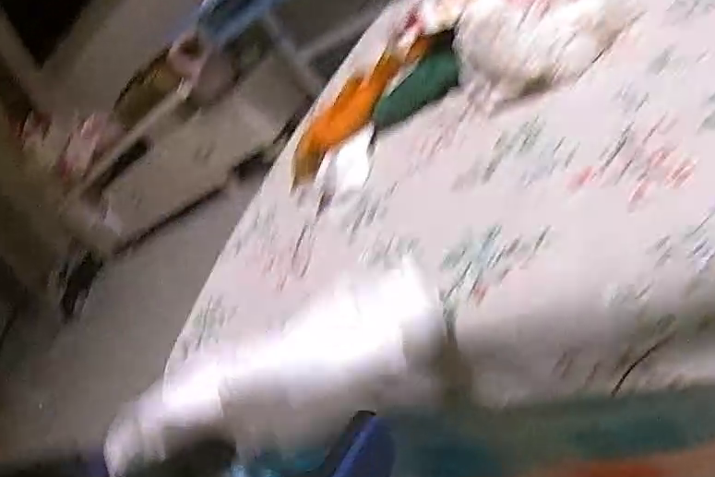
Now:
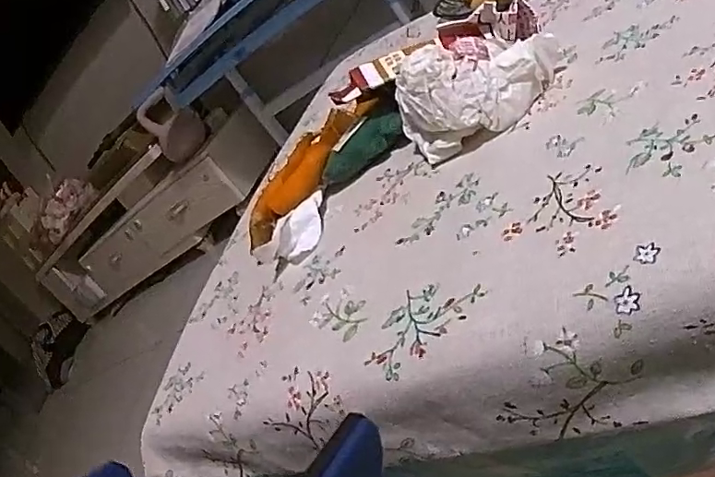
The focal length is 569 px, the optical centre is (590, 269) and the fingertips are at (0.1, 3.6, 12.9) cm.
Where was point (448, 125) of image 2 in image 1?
[511, 73]
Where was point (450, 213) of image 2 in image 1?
[511, 159]
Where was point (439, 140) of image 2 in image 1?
[498, 88]
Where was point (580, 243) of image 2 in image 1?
[652, 198]
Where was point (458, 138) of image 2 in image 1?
[518, 87]
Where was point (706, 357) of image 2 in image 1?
out of view
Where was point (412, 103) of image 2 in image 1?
[474, 48]
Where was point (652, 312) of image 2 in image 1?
out of view
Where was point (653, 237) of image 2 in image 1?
out of view
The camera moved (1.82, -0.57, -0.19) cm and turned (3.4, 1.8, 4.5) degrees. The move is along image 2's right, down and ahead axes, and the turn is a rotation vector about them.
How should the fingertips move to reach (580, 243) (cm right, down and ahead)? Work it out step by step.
In image 1: (652, 198)
Lens distortion: small
With the camera's turn undone = (652, 198) rotated by (-3.4, -1.8, -4.5) degrees = (629, 228)
Disparity in x = 629 − 580 = 49 px
Pixels from centre = 629 − 590 = 39 px
Depth = (focal length × move right − pixels from centre × move ahead) / disparity = (569 × 1.82 − 39 × (-0.19)) / 49 = (1035.58 − (-7.41)) / 49 = 1042.99 / 49 = 21.3 cm
Right of the camera = (x − centre x) × depth / focal length = (580 − 590) × 21.3 / 569 = -0.4 cm
Down from the camera = (y − centre y) × depth / focal length = (243 − 269) × 21.3 / 569 = -1.0 cm
From the fingertips = (right, down, depth) − fingertips = (-0.4, -1.0, 21.3) − (0.1, 3.6, 12.9) = (-0.5, -4.6, 8.4) cm
Is that point where the fingertips would close? no
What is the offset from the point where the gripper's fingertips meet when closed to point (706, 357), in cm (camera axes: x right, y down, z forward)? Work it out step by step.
In image 1: out of view, so can't triangulate
Estimated depth ≈ 19.0 cm
Right of the camera = (x − centre x) × depth / focal length = (706 − 590) × 19.0 / 569 = 3.9 cm
Down from the camera = (y − centre y) × depth / focal length = (357 − 269) × 19.0 / 569 = 2.9 cm
From the fingertips = (right, down, depth) − fingertips = (3.9, 2.9, 19.0) − (0.1, 3.6, 12.9) = (3.8, -0.7, 6.1) cm
Is that point where the fingertips would close? no
